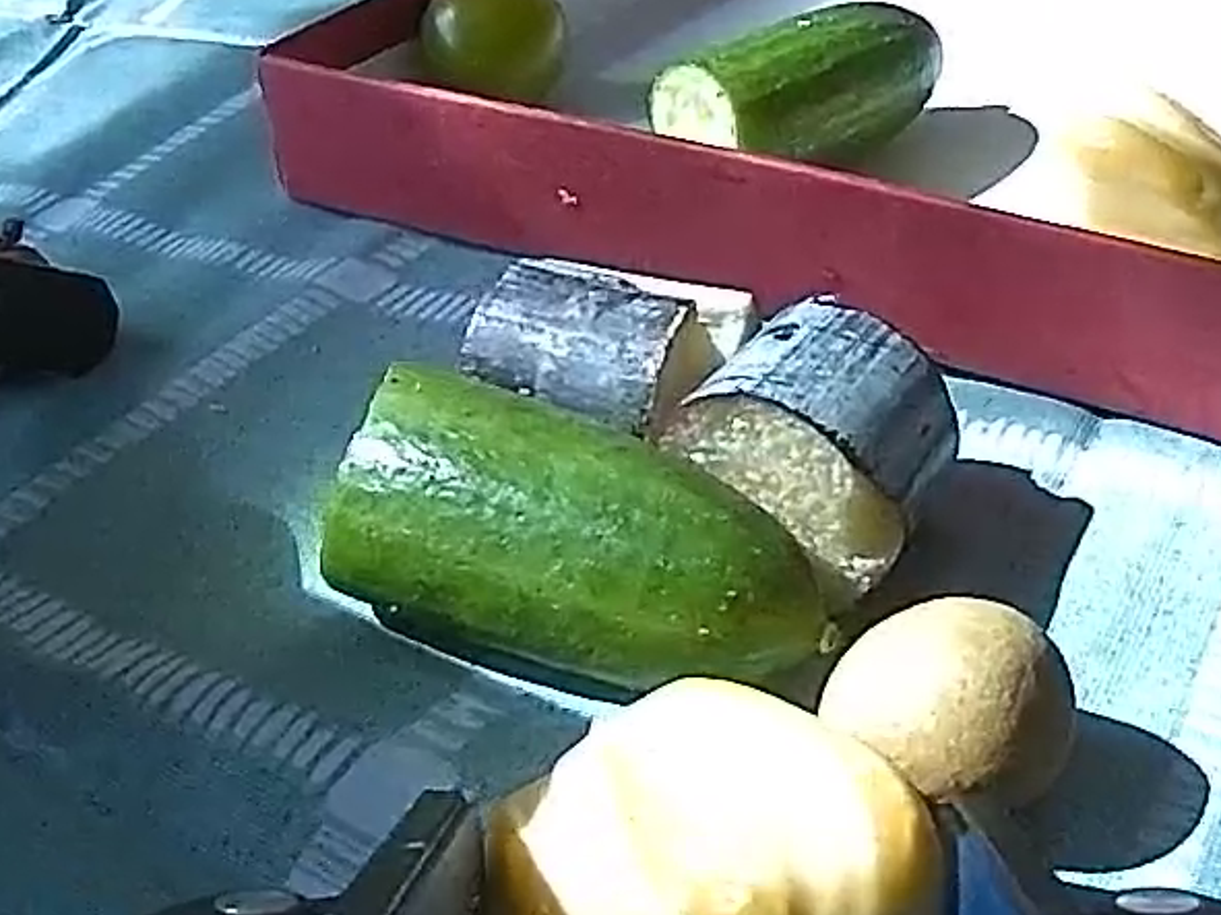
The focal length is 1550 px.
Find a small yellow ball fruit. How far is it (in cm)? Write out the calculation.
Position in the image: (949, 699)
Edge pixels: (871, 629), (1063, 769)
Size in pixels = sqrt((1063 - 871)^2 + (769 - 629)^2) = 238 px
True size: about 2.7 cm
Depth = focal length * true size / size in pixels = 1550 * 2.7 / 238 = 17.6 cm
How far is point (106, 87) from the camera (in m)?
0.40
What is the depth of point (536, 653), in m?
0.20
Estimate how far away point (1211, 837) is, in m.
0.18
